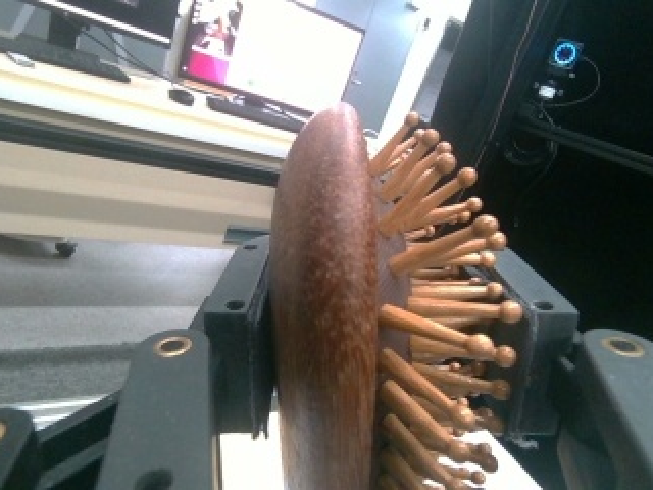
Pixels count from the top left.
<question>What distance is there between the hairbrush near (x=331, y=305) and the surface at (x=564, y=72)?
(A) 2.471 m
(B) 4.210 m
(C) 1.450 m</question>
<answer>(C)</answer>
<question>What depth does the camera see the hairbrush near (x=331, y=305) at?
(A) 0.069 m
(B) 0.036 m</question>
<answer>(A)</answer>
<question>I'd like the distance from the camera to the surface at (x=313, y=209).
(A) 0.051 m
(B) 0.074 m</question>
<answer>(B)</answer>
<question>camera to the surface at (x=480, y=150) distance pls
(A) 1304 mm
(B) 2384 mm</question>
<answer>(A)</answer>
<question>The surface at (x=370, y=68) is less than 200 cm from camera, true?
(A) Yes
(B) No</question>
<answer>(B)</answer>
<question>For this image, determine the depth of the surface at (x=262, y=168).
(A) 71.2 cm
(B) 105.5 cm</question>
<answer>(B)</answer>
